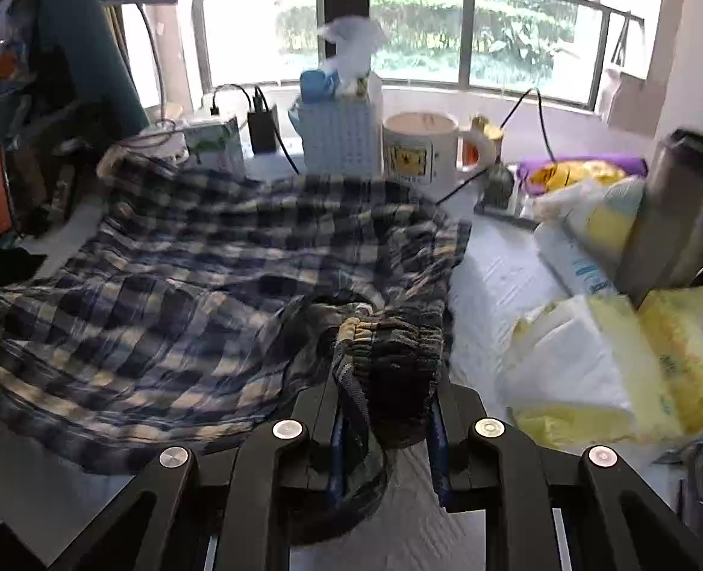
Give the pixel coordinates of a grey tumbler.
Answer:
(680, 214)

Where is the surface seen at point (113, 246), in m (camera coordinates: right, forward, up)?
(-0.293, 0.386, 0.043)

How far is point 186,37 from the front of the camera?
167.1 centimetres

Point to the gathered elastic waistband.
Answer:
(391, 340)

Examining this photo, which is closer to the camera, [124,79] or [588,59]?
[124,79]

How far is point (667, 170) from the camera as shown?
0.637 feet

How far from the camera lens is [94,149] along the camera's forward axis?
46.8 centimetres

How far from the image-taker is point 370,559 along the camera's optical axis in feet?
0.550

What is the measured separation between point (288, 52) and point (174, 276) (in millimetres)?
1928

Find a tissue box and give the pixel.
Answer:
(343, 135)

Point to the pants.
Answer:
(198,286)

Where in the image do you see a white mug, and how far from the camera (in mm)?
(421, 150), 410 mm

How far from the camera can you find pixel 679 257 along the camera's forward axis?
215mm

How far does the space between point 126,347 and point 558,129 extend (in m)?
2.111

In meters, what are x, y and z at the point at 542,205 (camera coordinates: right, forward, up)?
(0.176, 0.305, 0.073)

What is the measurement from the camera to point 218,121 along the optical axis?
412 millimetres

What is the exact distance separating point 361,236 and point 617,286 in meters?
0.254

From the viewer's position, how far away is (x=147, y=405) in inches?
9.14

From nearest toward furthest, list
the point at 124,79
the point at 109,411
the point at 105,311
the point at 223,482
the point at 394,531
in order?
the point at 223,482 → the point at 394,531 → the point at 109,411 → the point at 105,311 → the point at 124,79

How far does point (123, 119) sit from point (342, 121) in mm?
413

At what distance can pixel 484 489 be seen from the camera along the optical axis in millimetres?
64

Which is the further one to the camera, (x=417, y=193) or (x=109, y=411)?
(x=417, y=193)
